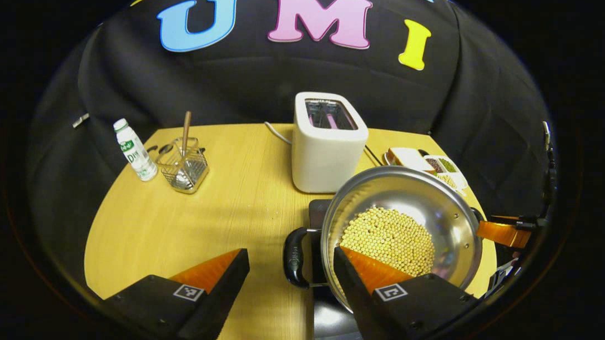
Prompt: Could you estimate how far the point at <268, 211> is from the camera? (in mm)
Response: From the lens, the point at <268, 211> is about 345 mm away.

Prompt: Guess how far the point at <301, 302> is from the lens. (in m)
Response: Measured from the camera, the point at <301, 302> is 0.208 m away.

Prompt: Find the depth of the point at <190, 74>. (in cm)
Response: Along the camera's viewing axis, the point at <190, 74> is 48.1 cm out.

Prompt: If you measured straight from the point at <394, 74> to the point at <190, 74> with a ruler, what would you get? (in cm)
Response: The point at <394, 74> and the point at <190, 74> are 80.1 cm apart.

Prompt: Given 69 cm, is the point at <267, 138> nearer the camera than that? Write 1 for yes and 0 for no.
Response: 1

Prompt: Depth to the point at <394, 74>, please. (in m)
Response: The point at <394, 74> lies at roughly 0.557 m from the camera.

